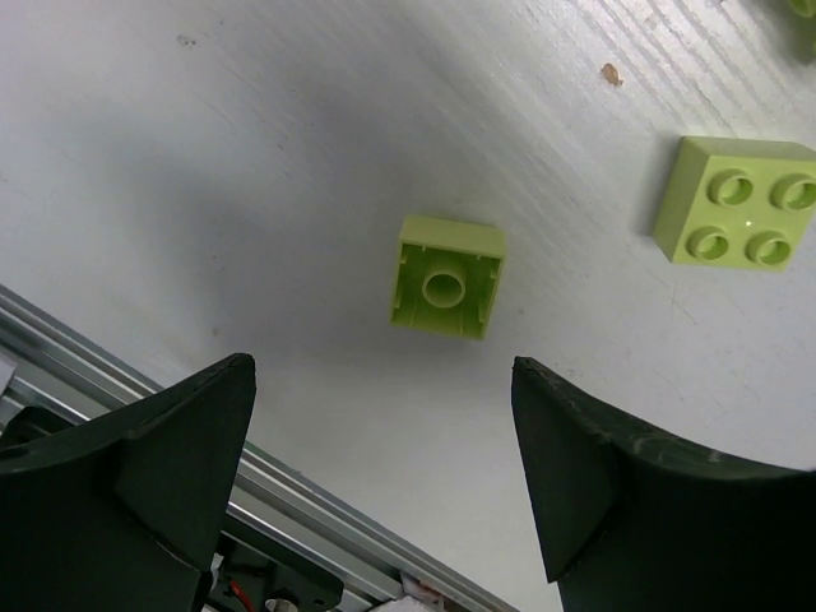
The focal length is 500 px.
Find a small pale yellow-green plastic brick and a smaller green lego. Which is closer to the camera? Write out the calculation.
Small pale yellow-green plastic brick: at (737, 207), depth ≈ 12.8 cm
Smaller green lego: at (451, 260), depth ≈ 15.3 cm
Depths: 12.8 < 15.3
Closer to the camera: small pale yellow-green plastic brick
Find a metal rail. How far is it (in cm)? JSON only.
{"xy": [66, 375], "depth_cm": 22.6}
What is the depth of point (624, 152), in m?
0.145
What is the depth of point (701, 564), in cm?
5.8
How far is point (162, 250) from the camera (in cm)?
18.2
